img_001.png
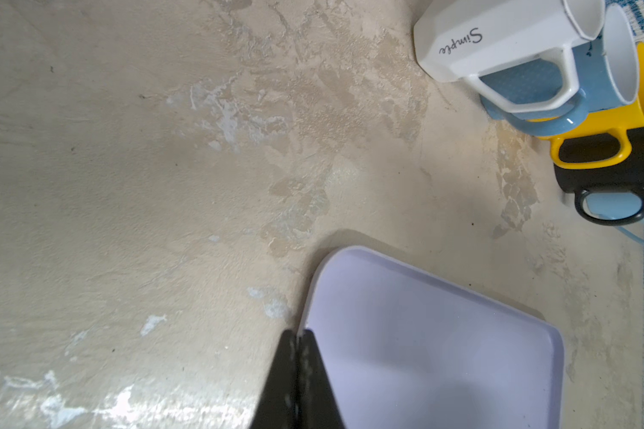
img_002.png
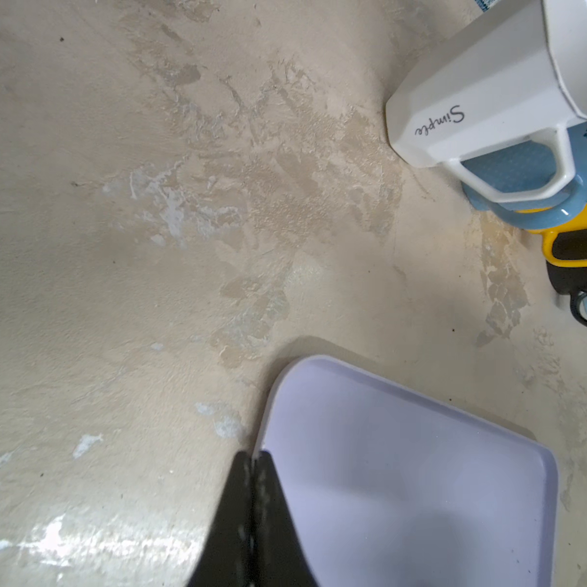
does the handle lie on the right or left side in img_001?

right

